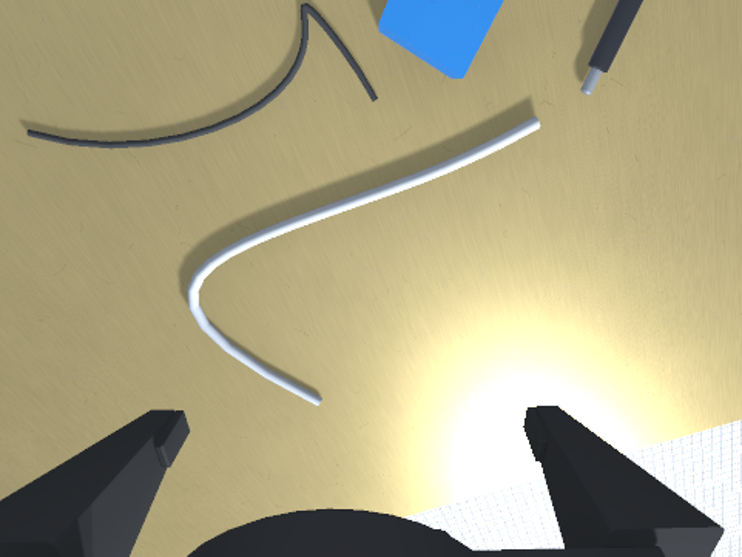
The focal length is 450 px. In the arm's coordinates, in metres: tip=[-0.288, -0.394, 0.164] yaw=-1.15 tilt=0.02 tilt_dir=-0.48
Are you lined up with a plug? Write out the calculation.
Plug: pixel (619, 23)
Spot straight below the gripper: (370, 252)
Offset right in the image ≈ 0.110 m
Offset up in the image ≈ 0.107 m
Image right, in the arm's axes = (cos(yaw), sin(yaw)) = (cos(-1.15), sin(-1.15)) = (0.408, -0.913)
Image up, in the arm's axes = (-sin(yaw), cos(yaw)) = (0.913, 0.408)
Move = offset right · image right + offset up · image up = 0.110 · (0.408, -0.913) + 0.107 · (0.913, 0.408) = (0.143, -0.057) m
Goal = tip + move = (-0.288, -0.394) + (0.143, -0.057) = (-0.145, -0.451) m
Distance to move = √(0.143² + (-0.057)²) = 0.154 m
Lined up (within 0.02 m)? 0.154 ≥ 0.02, so no
